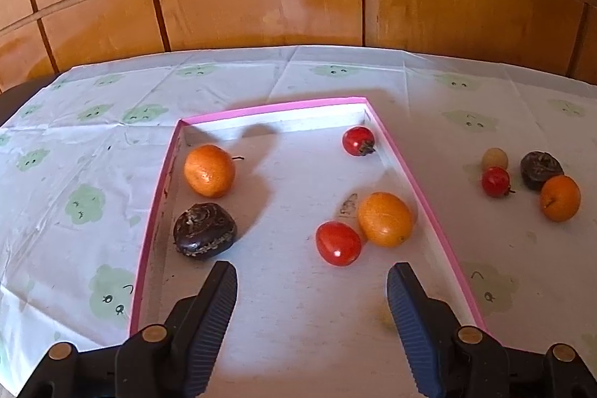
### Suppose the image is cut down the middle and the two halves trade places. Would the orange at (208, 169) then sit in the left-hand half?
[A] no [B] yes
[A] no

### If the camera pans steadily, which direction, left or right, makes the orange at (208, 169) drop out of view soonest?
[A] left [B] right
[B] right

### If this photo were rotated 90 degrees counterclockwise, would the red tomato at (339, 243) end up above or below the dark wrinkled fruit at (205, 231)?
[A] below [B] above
[B] above

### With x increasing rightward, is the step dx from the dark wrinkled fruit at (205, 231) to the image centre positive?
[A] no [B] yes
[B] yes

